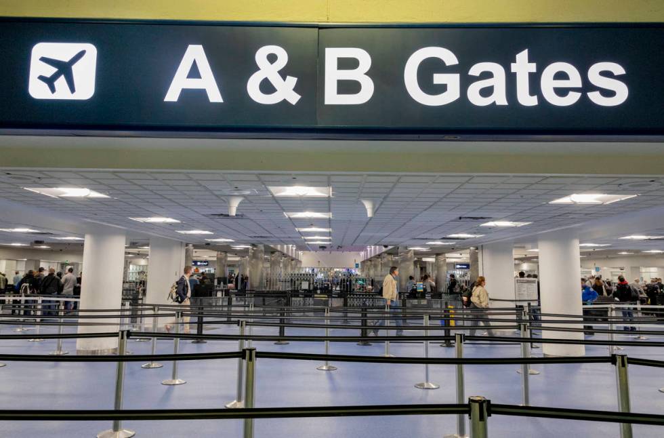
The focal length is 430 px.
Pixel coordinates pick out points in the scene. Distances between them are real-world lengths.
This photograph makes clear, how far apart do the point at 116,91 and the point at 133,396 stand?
5364 mm

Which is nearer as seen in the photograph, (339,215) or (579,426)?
(579,426)

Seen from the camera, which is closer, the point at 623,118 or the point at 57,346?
the point at 623,118

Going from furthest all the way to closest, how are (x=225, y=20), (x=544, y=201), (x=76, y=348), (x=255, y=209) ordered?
(x=76, y=348) > (x=255, y=209) > (x=544, y=201) > (x=225, y=20)

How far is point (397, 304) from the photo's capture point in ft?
53.0

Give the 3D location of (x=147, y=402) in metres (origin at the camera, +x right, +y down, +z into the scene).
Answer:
(-2.60, 2.58, 6.13)

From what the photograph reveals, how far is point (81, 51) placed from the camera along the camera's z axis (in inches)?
102

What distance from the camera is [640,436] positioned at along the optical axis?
5.05 meters

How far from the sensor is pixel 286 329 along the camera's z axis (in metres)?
13.8

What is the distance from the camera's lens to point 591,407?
20.7 feet

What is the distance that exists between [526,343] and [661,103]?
4171 mm

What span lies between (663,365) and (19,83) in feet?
15.4

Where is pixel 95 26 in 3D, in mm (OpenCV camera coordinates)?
(-1431, -1165, 2629)

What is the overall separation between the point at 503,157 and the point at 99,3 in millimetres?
4306

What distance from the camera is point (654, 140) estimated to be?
2.65 meters

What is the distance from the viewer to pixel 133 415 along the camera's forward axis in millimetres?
2043

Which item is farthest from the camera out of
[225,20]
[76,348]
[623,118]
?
[76,348]

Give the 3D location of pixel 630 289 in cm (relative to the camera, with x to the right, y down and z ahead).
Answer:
(1347, 319, 1962)

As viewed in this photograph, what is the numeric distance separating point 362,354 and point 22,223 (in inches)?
363

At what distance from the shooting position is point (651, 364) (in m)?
3.11

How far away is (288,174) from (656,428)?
5557mm

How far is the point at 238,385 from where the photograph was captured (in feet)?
19.0

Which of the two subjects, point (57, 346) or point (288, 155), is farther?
point (57, 346)
